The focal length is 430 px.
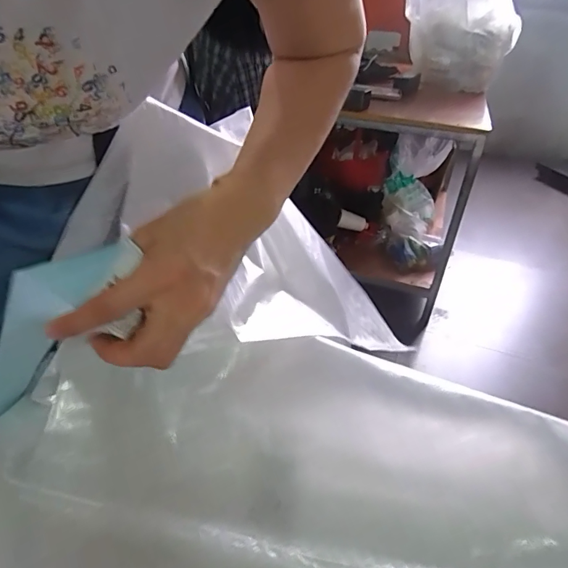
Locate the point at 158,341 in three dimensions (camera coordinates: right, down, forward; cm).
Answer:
(-7.9, 3.6, 26.7)

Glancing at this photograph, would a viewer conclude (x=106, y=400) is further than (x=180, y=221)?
Yes

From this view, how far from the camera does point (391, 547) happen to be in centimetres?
39.4

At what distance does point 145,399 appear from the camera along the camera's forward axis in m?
0.46

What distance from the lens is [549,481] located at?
1.425 ft

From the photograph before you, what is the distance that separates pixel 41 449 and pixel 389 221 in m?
1.34

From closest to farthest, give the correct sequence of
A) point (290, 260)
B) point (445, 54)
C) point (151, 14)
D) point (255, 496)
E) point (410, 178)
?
point (151, 14), point (255, 496), point (290, 260), point (445, 54), point (410, 178)

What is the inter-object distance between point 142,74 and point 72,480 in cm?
37.7

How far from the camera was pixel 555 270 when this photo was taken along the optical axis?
185.4cm

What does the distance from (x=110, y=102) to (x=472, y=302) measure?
6.157 ft

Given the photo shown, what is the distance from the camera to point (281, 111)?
0.35 meters

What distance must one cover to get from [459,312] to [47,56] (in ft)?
6.20

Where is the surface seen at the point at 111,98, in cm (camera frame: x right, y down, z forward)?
(-11.3, -12.1, 27.4)

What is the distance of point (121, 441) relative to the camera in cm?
43.2

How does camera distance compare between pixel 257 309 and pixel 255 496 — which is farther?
pixel 257 309

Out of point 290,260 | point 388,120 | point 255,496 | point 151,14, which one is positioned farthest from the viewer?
point 388,120

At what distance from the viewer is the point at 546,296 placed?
1.81 metres

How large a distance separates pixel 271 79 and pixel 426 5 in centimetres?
138.8

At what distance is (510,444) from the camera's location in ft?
1.50

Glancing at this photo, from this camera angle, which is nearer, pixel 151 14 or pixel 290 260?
pixel 151 14

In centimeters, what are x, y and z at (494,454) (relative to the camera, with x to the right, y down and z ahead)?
(21.6, 17.6, 45.0)

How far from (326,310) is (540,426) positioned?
27.7cm

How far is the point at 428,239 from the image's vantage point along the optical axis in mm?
1594
